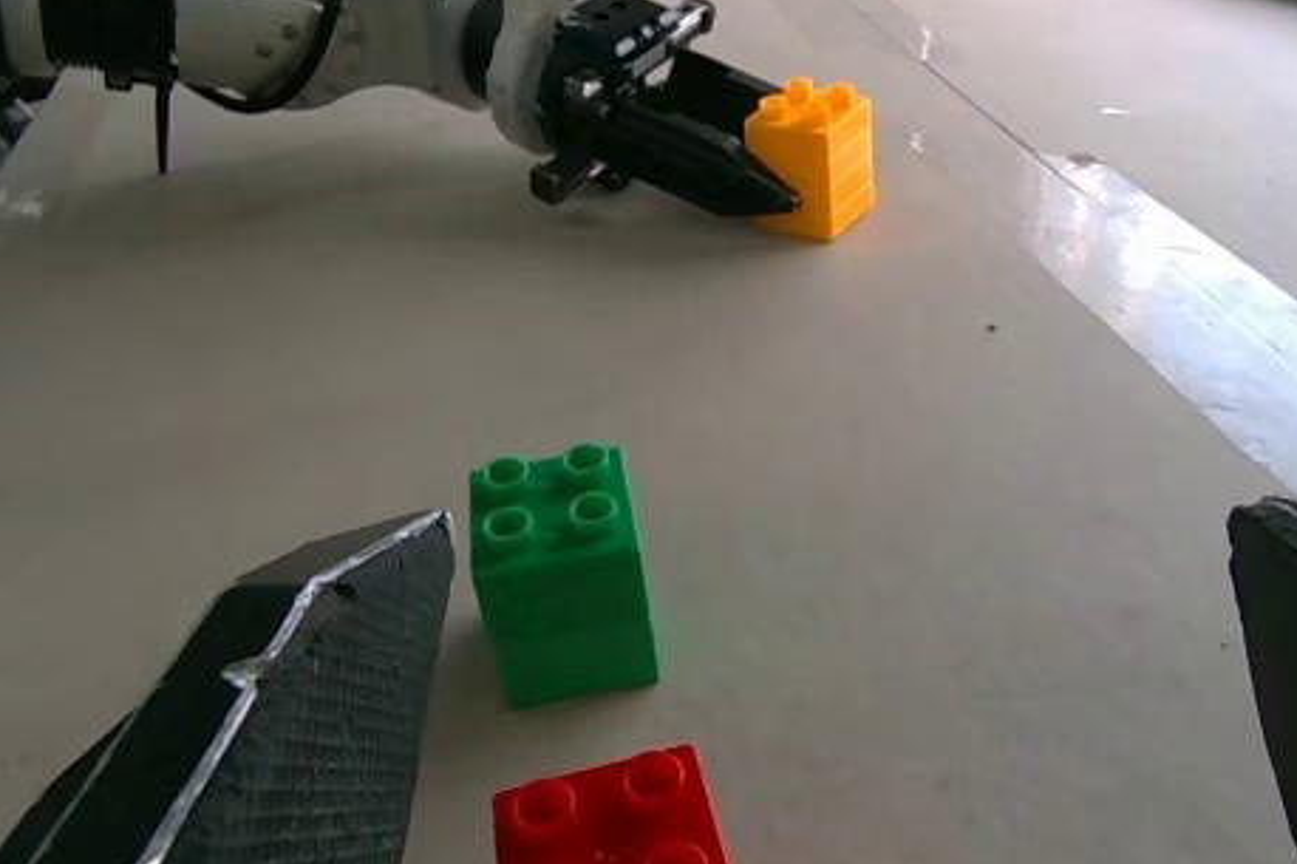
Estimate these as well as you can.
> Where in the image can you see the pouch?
No pouch in view.
> Please tell me how long the green cube is.
0.05 m.
> Does this frame include the yellow cube?
Yes.
